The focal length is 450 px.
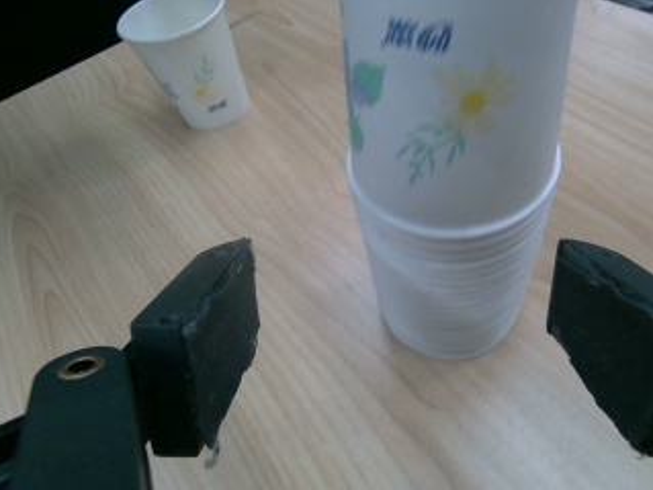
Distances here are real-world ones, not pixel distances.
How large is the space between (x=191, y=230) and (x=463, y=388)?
0.633 feet

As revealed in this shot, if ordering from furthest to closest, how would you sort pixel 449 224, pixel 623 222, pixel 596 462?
pixel 623 222 > pixel 596 462 > pixel 449 224

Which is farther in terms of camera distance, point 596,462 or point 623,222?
point 623,222

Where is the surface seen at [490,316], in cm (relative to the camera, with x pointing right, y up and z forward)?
(6.8, -3.0, 17.8)

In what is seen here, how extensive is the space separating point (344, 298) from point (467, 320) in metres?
0.080

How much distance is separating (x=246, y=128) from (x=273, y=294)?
15.3 cm

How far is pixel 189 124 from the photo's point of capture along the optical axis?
356mm

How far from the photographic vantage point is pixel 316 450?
0.658 feet

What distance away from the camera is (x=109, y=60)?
17.82 inches

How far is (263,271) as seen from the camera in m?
0.264

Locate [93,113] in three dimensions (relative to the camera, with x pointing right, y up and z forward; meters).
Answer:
(-0.199, 0.113, 0.401)

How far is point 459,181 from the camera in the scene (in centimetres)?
12.0

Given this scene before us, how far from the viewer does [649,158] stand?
9.85 inches

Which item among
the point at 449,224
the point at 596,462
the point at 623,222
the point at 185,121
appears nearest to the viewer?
the point at 449,224

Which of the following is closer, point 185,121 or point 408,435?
point 408,435

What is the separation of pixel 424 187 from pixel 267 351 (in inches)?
5.64

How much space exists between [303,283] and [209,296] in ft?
0.580

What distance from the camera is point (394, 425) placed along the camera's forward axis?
199 millimetres

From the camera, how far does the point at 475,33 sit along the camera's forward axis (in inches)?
3.68

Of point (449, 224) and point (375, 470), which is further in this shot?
point (375, 470)

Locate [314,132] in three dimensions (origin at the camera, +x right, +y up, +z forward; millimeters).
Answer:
(-8, 82, 328)

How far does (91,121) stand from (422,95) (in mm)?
370

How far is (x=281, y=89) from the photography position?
14.48 inches
